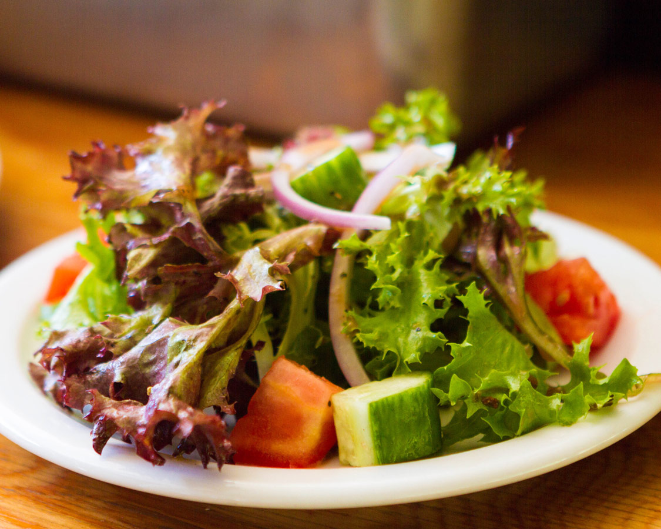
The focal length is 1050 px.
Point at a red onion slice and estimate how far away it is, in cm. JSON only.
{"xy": [346, 262], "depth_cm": 29.9}
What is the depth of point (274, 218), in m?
0.325
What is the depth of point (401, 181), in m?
0.318
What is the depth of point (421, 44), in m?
0.504
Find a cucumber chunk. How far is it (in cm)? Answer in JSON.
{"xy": [387, 421], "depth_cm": 25.7}
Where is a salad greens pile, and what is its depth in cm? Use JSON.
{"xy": [271, 293], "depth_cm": 30.2}
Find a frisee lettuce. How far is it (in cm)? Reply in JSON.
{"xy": [416, 120], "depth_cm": 38.0}
